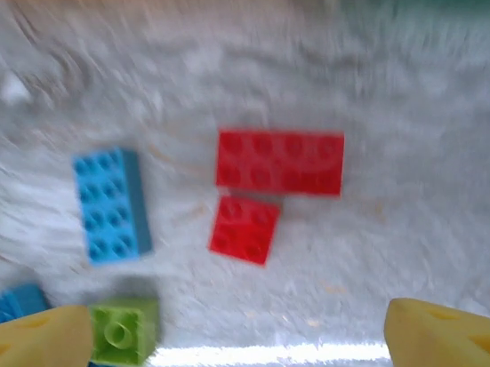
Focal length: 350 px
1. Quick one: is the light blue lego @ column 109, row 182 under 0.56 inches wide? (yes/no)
No
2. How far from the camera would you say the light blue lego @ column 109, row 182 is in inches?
About 7.6 inches
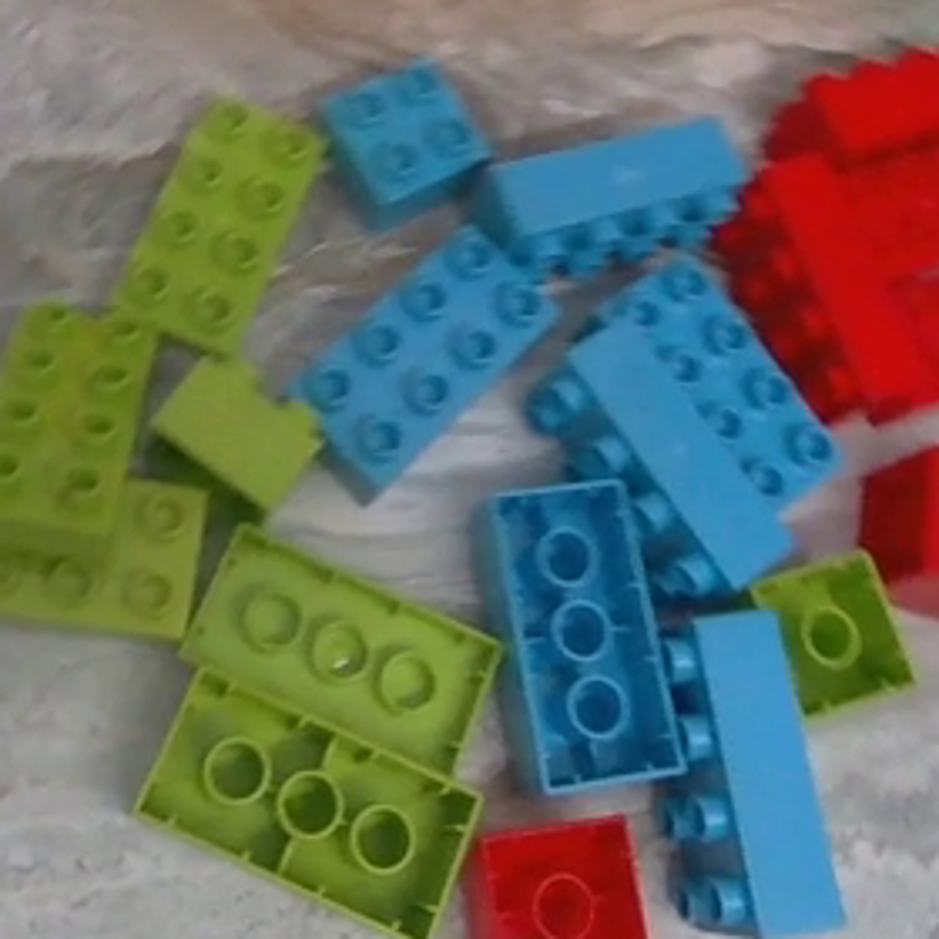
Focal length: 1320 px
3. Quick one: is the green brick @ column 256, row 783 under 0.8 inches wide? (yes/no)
No
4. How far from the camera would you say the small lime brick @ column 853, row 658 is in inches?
About 11.5 inches
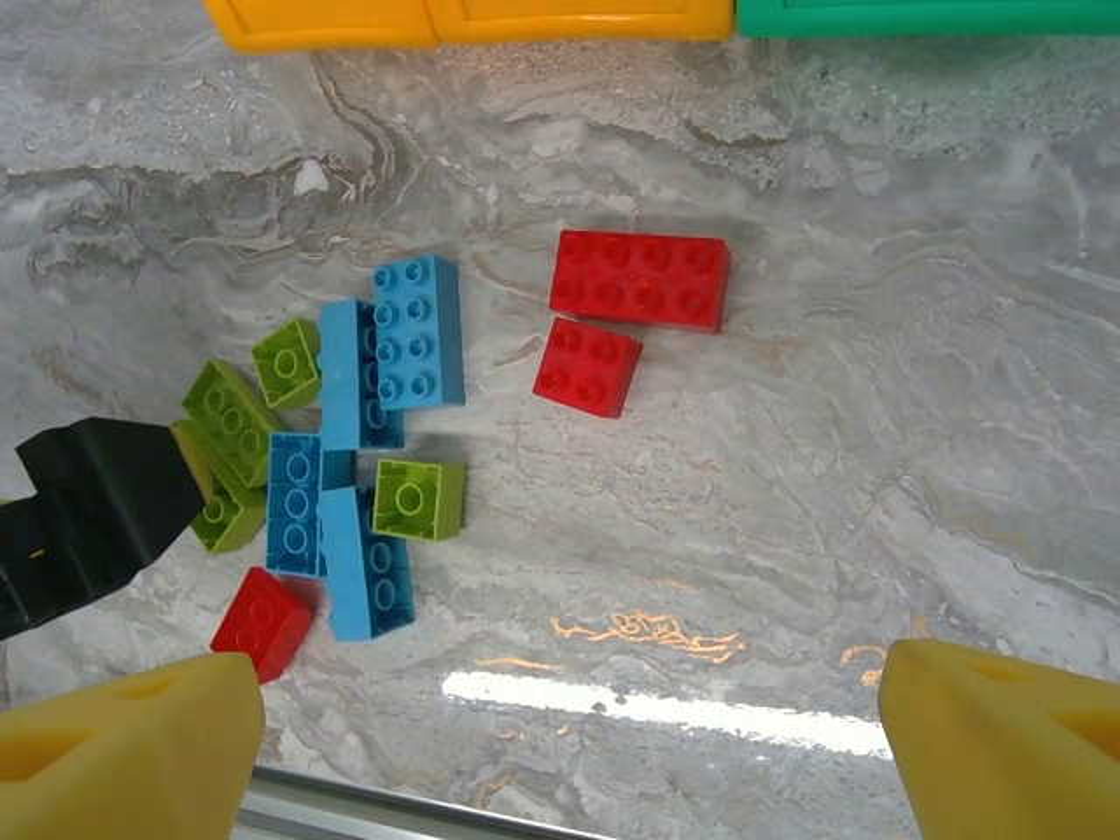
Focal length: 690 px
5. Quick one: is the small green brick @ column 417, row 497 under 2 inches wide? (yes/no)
Yes
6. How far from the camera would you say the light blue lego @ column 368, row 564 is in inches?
About 11.2 inches
